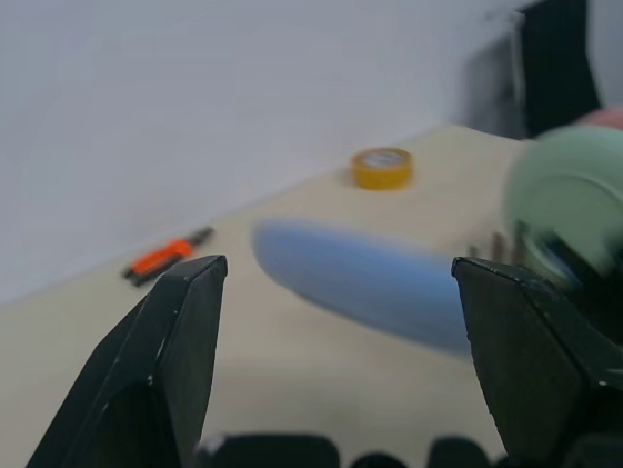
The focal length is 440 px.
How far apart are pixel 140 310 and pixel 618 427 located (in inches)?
2.90

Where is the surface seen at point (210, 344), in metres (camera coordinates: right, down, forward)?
(-0.020, 0.022, 0.086)

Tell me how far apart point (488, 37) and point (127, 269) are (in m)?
0.85

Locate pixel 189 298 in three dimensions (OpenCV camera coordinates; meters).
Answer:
(-0.021, 0.011, 0.073)

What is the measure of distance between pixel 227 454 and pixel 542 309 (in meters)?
0.05

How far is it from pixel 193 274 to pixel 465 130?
36.20 inches

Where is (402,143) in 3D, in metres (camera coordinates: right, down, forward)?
(0.183, -0.181, 0.884)

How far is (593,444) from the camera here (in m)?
0.06

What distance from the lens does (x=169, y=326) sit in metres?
0.07

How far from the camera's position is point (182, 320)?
0.226 feet

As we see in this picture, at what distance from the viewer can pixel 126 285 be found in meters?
0.58

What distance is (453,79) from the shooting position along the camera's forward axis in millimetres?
921

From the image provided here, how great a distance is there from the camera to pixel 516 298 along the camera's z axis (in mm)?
76

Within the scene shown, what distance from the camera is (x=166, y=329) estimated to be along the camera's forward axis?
0.07 m

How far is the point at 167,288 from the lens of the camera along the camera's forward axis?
0.245 feet

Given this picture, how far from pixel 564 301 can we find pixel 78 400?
76 millimetres

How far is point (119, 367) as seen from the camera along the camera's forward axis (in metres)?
0.06
